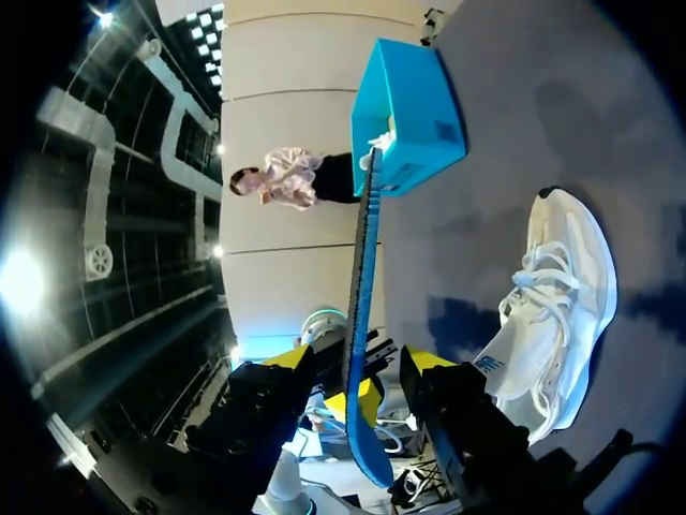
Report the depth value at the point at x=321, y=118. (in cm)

161.7 centimeters from the camera.

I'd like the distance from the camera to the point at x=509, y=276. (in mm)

Approximately 281 millimeters.

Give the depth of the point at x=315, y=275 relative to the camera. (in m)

Maybe 1.904 meters.

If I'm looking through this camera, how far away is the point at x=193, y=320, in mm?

4322 millimeters or so.

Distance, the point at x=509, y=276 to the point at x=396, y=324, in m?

approx 0.584 meters

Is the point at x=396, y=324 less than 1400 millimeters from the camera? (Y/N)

Y

